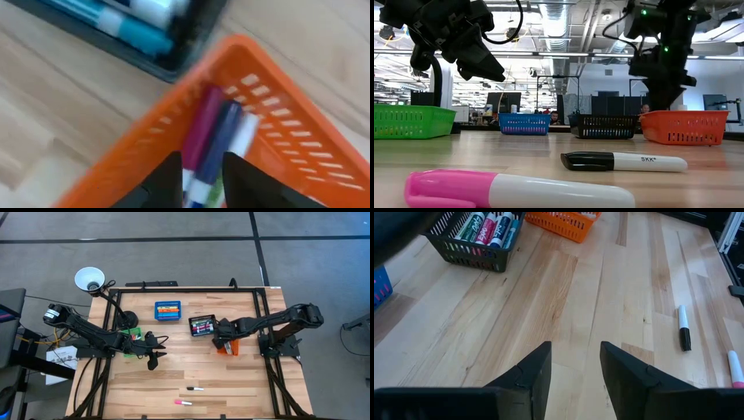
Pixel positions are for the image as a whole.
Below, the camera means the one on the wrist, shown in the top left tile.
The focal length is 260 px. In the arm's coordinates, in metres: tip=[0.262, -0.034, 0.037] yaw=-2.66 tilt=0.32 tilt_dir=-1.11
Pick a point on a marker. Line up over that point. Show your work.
Marker: at (201, 204)
Going straight down, the gripper lands at: (197, 150)
Gap right in the image ≈ 0.001 m
Gap up in the image ≈ -0.028 m
Image right, in the arm's axes = (cos(yaw), sin(yaw)) = (cos(-2.66), sin(-2.66)) = (-0.886, -0.463)
Image up, in the arm's axes = (-sin(yaw), cos(yaw)) = (0.463, -0.886)
Move = gap right × image right + gap up × image up = 0.001 × (-0.886, -0.463) + (-0.028) × (0.463, -0.886) = (-0.014, 0.024) m
New position = tip + move = (0.262, -0.034) + (-0.014, 0.024) = (0.248, -0.010) m
Distance to move = √((-0.014)² + 0.024²) = 0.028 m
Lined up to begin with (within 0.02 m)? 0.028 ≥ 0.02, so no
